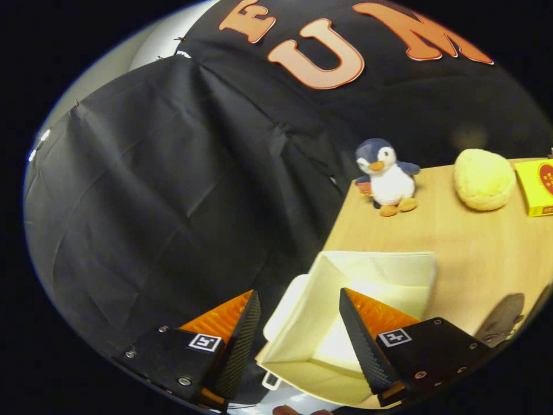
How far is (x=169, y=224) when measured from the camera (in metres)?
0.617

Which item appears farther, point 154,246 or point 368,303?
point 154,246

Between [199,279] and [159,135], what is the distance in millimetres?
686

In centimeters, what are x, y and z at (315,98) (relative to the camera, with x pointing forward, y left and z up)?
(65.8, -14.6, 52.5)

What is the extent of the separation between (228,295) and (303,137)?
2.855 feet

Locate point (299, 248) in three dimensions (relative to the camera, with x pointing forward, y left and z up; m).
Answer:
(0.980, -0.122, -0.252)

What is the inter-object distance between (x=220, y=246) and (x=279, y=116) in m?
0.708

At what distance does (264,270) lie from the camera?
77.9 centimetres

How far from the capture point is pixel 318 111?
71.5cm

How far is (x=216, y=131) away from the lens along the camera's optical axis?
30.16 inches

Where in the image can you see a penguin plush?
(389, 178)

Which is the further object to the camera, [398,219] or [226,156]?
[226,156]

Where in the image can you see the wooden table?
(477, 253)

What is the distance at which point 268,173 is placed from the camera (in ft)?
2.873

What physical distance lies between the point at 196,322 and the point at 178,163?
2.414ft

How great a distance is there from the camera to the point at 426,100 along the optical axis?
34.7 centimetres

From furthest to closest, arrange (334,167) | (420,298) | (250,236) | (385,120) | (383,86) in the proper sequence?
(334,167), (250,236), (385,120), (383,86), (420,298)

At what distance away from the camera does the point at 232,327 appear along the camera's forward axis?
8.4 centimetres

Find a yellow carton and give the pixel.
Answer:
(544,187)

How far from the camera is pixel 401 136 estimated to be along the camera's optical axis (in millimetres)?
539

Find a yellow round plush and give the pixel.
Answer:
(483, 178)

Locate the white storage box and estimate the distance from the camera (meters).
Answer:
[379, 257], 0.228 meters
